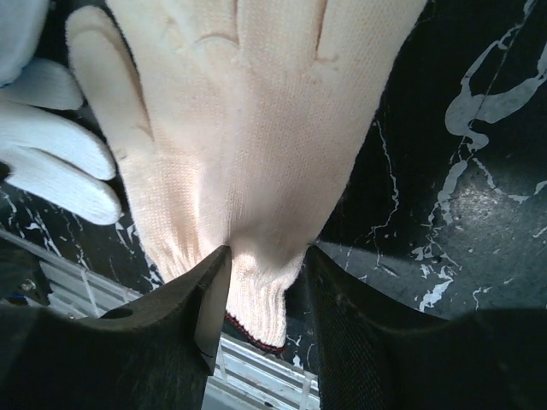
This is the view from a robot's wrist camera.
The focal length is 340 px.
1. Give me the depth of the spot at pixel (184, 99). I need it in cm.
13.6 cm
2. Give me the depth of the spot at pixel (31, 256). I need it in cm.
31.5 cm
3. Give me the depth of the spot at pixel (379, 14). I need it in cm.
9.4 cm
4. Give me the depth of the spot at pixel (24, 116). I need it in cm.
19.2 cm
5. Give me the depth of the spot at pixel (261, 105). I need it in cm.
11.8 cm
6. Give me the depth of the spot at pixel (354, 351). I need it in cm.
6.2 cm
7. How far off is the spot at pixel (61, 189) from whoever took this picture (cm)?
20.7 cm
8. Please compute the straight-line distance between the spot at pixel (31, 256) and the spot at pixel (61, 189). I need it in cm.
15.8 cm
